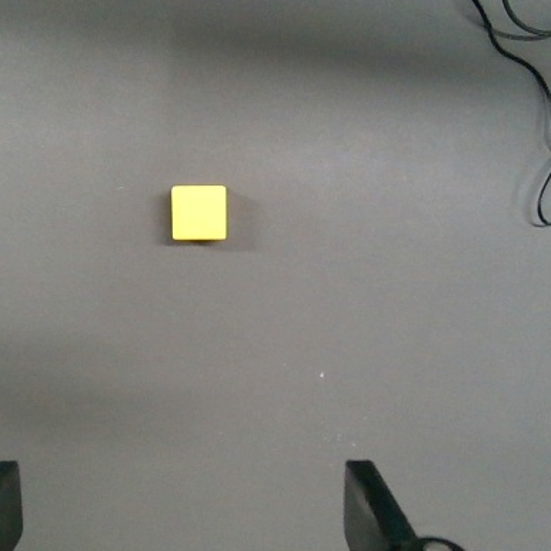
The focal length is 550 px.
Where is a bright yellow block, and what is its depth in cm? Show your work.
Position in the image: (199, 204)
Edge pixels: (172, 213), (226, 213)
Span in the image = 226 - 172 = 54 px
Physical span ≈ 5.1 cm
Depth = focal length × physical span / span in the image = 550 × 5.1 / 54 = 51.9 cm
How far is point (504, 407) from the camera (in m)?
0.593
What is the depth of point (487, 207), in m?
0.562
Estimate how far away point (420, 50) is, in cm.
54.0
